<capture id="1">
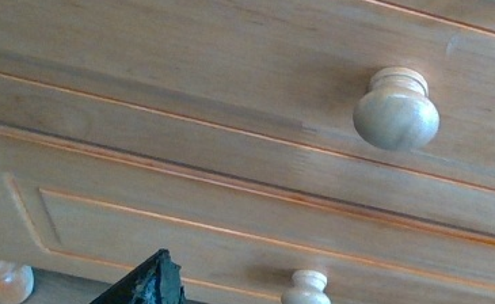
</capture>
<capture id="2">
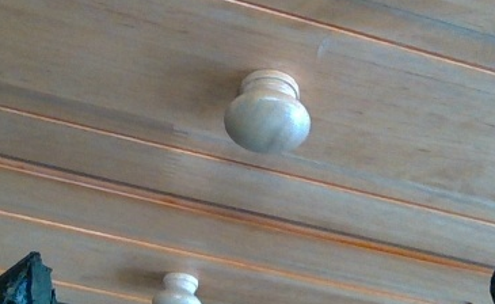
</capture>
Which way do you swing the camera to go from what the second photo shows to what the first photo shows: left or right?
left
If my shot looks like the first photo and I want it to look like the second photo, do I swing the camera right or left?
right
